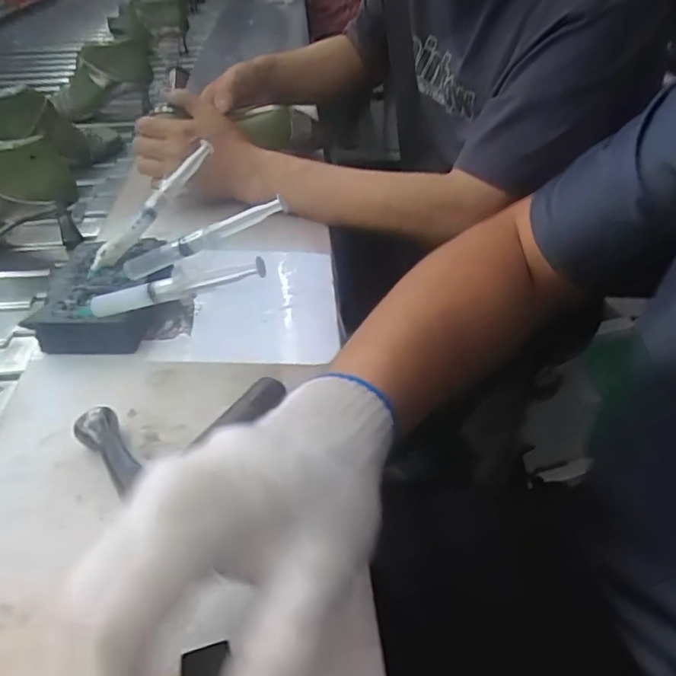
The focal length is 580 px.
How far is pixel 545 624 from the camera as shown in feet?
1.589

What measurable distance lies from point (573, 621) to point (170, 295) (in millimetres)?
419

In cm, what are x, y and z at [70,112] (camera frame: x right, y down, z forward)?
(-51.2, -43.2, 111.6)

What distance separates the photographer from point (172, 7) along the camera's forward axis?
1.575 metres

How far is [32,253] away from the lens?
2.395 ft

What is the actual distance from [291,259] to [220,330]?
0.388 ft

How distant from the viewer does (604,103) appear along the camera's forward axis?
60.0 centimetres

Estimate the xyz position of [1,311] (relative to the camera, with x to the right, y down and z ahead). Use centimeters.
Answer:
(-36.3, -2.8, 62.7)

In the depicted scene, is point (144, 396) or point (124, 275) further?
point (124, 275)

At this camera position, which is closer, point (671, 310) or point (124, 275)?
point (671, 310)

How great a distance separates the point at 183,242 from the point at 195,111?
230 mm

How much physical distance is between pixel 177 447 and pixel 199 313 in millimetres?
142

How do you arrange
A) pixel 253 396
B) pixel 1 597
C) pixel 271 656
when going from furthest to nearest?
pixel 253 396
pixel 1 597
pixel 271 656

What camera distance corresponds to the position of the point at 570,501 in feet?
1.661

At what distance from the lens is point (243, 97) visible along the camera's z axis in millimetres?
709

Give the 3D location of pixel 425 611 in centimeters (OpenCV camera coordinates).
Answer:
(7.4, 23.2, 49.4)

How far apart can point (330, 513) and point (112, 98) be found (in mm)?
1140

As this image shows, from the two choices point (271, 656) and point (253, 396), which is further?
point (253, 396)

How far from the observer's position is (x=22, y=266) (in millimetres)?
701

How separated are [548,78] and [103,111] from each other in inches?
36.09

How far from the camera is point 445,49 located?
2.405 feet

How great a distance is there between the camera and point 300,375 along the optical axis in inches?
17.67

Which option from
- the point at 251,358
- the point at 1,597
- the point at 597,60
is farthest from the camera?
the point at 597,60
